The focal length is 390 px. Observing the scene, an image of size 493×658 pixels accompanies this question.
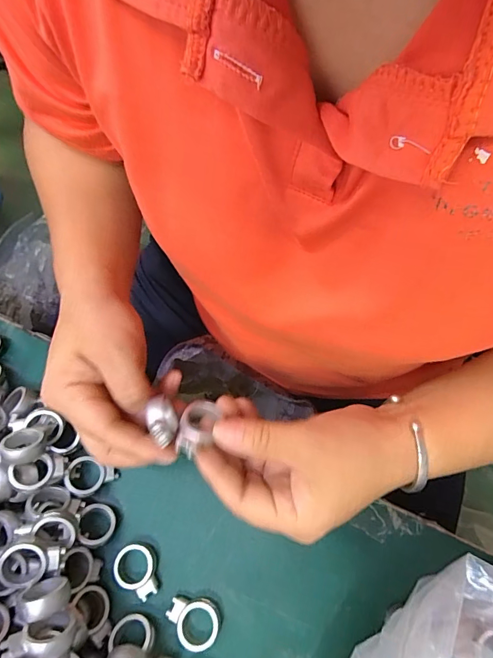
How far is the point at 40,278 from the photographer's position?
989 mm

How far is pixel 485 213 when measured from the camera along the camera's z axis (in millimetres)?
138

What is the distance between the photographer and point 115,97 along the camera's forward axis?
0.624 feet

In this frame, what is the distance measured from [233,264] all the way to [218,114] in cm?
8.7

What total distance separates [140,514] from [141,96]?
259 millimetres

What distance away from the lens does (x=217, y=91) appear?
0.455 ft

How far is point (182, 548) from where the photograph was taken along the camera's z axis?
0.268m

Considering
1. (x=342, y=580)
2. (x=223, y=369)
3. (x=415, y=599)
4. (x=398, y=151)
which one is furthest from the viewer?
(x=223, y=369)

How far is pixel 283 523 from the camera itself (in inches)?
8.16

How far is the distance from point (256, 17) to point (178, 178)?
10.0cm

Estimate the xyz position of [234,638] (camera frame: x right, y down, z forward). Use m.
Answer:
(-0.007, 0.197, 0.246)

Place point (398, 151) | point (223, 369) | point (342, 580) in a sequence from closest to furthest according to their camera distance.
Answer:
point (398, 151) → point (342, 580) → point (223, 369)

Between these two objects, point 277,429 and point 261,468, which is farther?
point 261,468

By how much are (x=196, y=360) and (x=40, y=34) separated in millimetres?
322

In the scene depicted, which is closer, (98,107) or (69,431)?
(98,107)

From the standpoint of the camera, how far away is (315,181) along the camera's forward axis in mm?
176

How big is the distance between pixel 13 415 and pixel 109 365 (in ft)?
0.378

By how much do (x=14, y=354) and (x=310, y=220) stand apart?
27.3cm

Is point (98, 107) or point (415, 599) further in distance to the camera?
point (98, 107)

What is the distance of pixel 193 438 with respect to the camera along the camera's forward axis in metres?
0.222

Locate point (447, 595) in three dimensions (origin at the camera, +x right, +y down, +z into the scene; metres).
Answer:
(0.096, 0.127, 0.180)

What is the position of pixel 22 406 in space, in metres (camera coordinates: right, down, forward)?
(-0.165, 0.057, 0.295)

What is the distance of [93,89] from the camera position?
0.639 feet
